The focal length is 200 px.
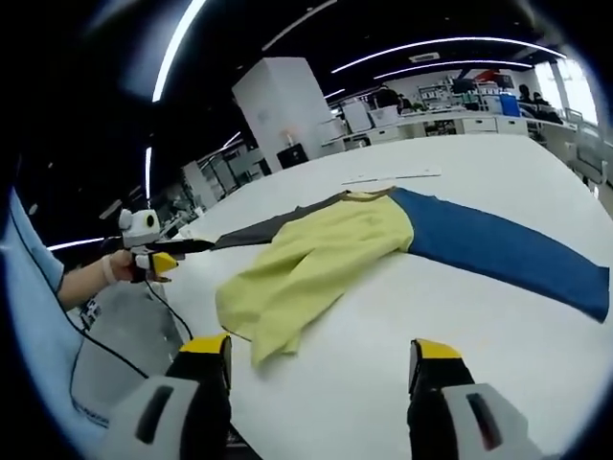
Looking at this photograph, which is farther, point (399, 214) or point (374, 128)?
point (374, 128)

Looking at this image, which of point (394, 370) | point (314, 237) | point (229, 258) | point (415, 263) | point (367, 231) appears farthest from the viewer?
point (229, 258)

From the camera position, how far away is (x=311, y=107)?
257.5cm

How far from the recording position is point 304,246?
317 millimetres

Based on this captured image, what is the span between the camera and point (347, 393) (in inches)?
5.13

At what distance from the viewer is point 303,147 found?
258.5cm

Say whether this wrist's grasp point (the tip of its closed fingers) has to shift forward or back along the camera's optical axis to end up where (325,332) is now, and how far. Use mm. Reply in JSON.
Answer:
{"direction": "forward", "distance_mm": 67}

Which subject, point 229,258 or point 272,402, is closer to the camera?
point 272,402

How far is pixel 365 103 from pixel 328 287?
99.59 inches

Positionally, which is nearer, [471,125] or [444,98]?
[471,125]

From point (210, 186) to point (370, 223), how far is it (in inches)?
230.13

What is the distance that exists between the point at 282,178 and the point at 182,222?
14.523ft

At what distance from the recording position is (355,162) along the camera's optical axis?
782mm

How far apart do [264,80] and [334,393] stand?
130.49 inches

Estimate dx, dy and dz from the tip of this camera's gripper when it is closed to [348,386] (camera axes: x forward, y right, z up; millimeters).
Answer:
(8, 15, -62)

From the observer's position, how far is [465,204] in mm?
264

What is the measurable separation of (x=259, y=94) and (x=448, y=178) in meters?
3.147

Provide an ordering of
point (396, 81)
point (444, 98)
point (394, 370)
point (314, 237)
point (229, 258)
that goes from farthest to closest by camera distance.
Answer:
point (396, 81)
point (444, 98)
point (229, 258)
point (314, 237)
point (394, 370)

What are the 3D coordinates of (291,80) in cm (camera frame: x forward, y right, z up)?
(226.1, -37.4, 244.9)

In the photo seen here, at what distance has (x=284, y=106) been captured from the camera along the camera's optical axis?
231.8cm

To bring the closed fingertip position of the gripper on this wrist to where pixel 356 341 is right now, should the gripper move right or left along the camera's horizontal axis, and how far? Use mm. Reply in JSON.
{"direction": "right", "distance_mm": 26}

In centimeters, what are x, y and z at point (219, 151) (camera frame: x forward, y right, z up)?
(475.6, -270.5, 258.1)

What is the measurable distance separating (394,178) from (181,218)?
5.230m

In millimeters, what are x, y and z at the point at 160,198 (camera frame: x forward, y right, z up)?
(4115, -4174, 1215)

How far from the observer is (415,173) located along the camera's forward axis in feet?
1.454

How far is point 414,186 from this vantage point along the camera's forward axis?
39.2 centimetres

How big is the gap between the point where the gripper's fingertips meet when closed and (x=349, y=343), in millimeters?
62
